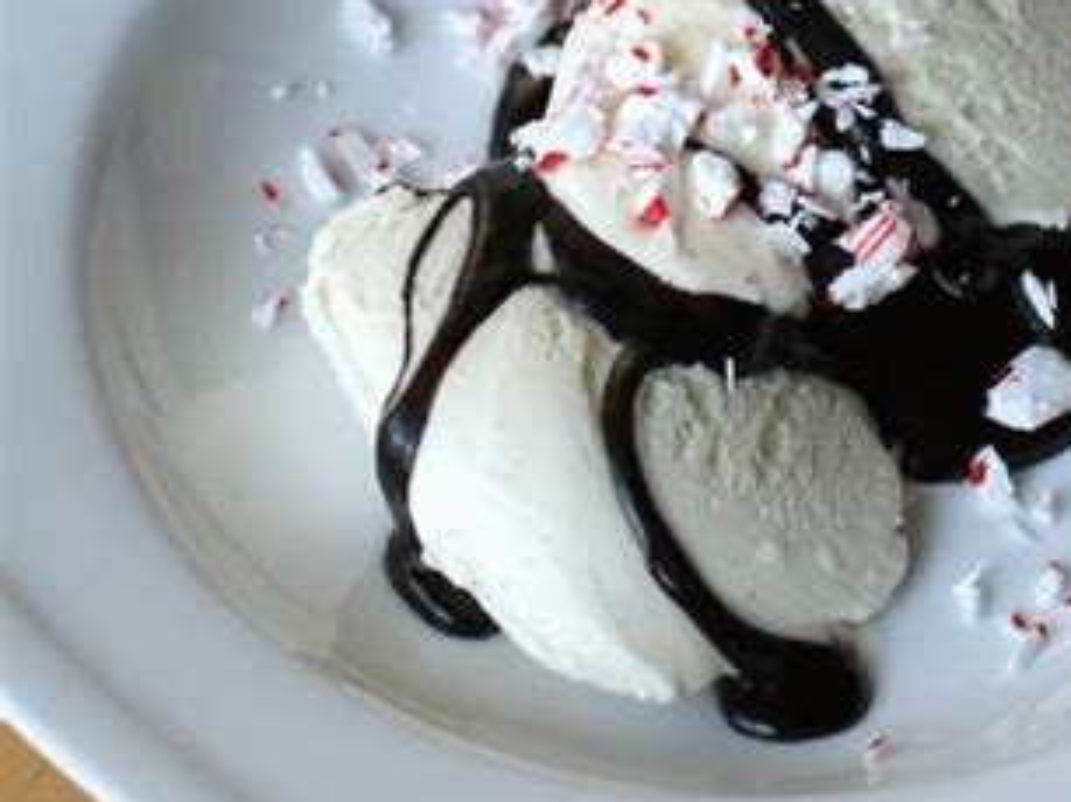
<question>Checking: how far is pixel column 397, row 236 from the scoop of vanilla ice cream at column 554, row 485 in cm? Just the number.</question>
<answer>4.3</answer>
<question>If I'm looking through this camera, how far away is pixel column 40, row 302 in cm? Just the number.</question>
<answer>65.0</answer>
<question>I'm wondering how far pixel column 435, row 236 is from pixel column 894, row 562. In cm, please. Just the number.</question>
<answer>7.0</answer>
